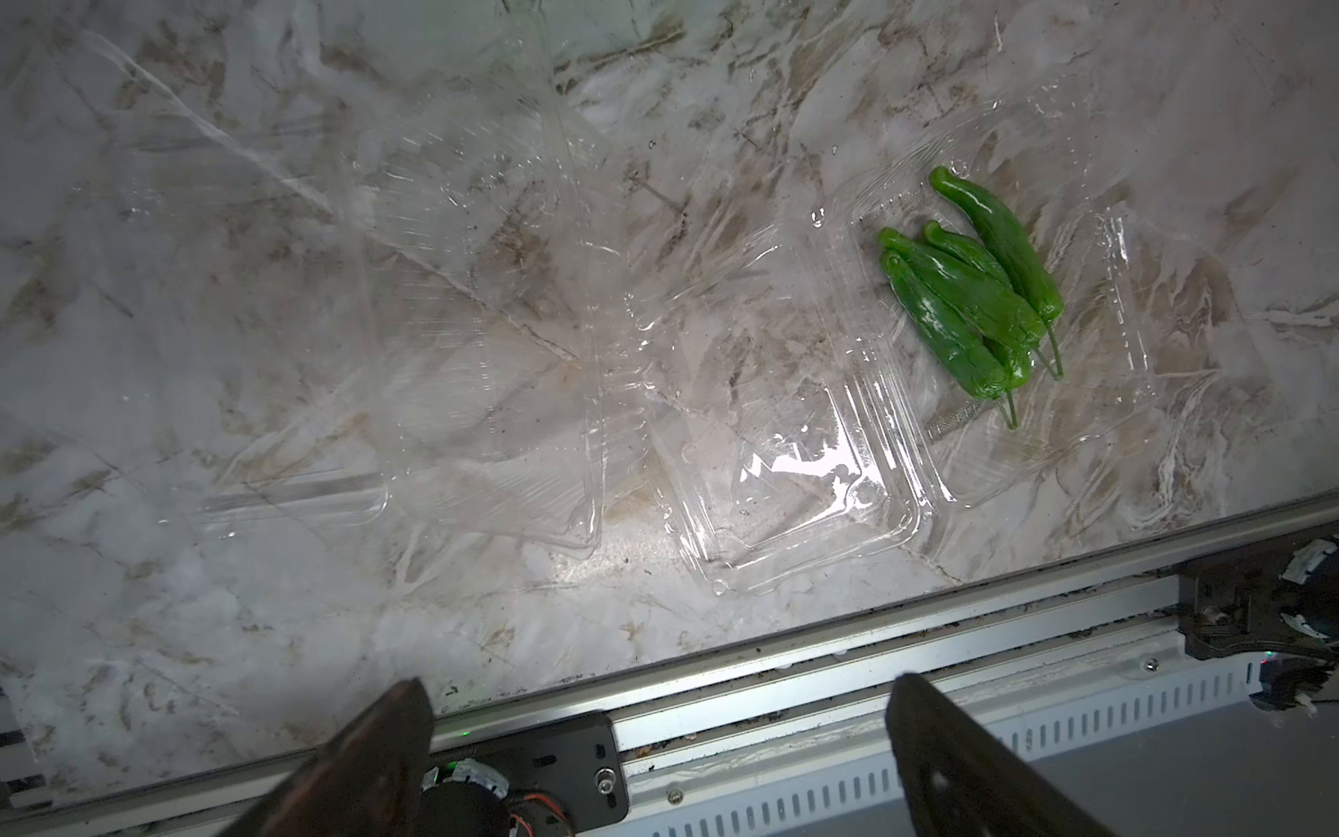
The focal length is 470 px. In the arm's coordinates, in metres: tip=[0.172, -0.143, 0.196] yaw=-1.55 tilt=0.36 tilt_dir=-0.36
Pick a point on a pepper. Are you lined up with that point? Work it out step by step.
Pepper: at (950, 338)
Where the gripper would land: (619, 478)
Error right in the picture ≈ 0.188 m
Error up in the picture ≈ 0.076 m
Picture right, in the arm's axes = (cos(yaw), sin(yaw)) = (cos(-1.55), sin(-1.55)) = (0.021, -1.000)
Picture up, in the arm's axes = (-sin(yaw), cos(yaw)) = (1.000, 0.021)
Move = error right × picture right + error up × picture up = 0.188 × (0.021, -1.000) + 0.076 × (1.000, 0.021) = (0.080, -0.186) m
New position = tip + move = (0.172, -0.143) + (0.080, -0.186) = (0.252, -0.329) m
Distance to move = √(0.080² + (-0.186)²) = 0.202 m
Lined up (within 0.02 m)? 0.202 ≥ 0.02, so no
